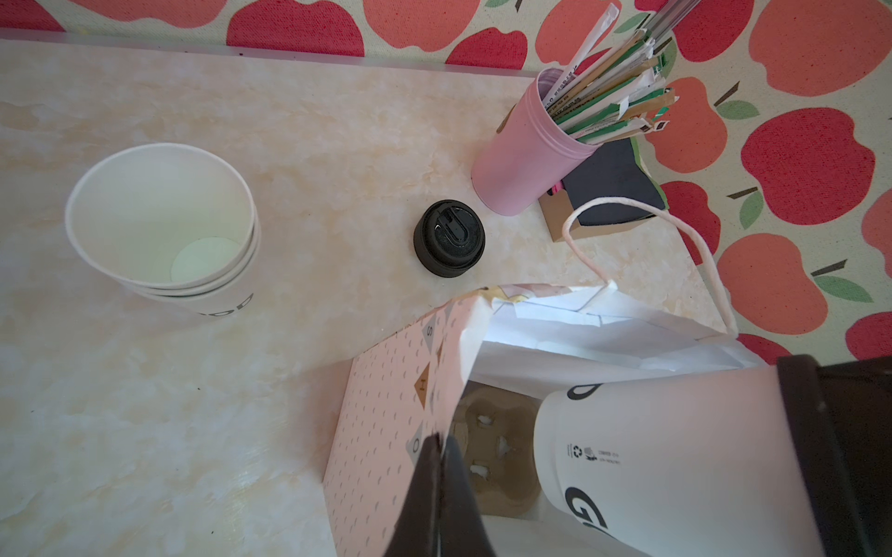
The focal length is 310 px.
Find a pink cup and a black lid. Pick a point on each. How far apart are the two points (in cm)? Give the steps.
Pink cup: at (531, 153), depth ≈ 37.8 cm
Black lid: at (450, 238), depth ≈ 38.1 cm
Offset in the image plane ≈ 13.7 cm
Depth offset = 38.1 − 37.8 = 0.3 cm
Straight-line distance = √(offset in the image plane² + depth offset²) = √(13.7² + 0.3²) = 13.7 cm
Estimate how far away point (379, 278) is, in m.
0.376
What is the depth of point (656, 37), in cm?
66.9
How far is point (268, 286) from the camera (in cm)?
32.8
